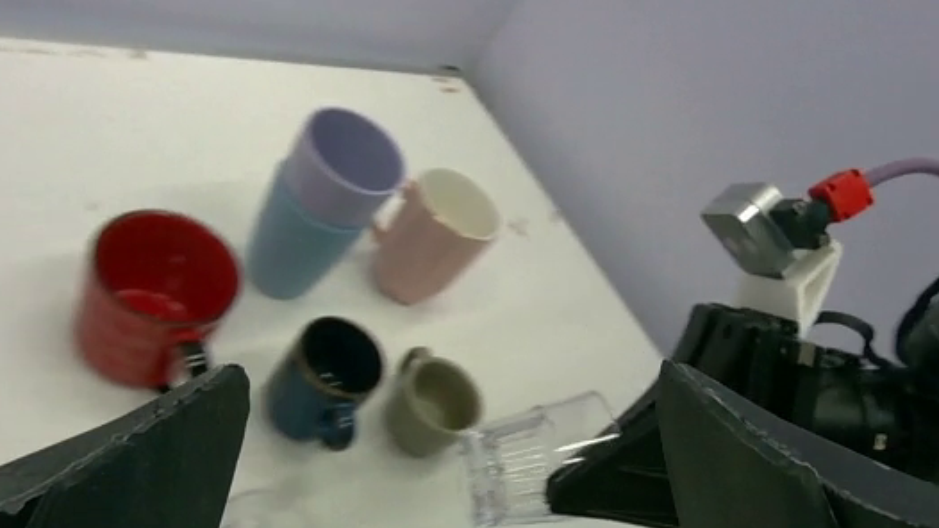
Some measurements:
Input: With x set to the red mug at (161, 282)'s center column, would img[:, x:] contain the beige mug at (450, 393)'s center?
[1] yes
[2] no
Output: [1]
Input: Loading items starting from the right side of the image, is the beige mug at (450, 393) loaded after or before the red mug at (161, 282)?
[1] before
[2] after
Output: [1]
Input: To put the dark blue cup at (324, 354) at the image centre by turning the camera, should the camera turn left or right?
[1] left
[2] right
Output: [1]
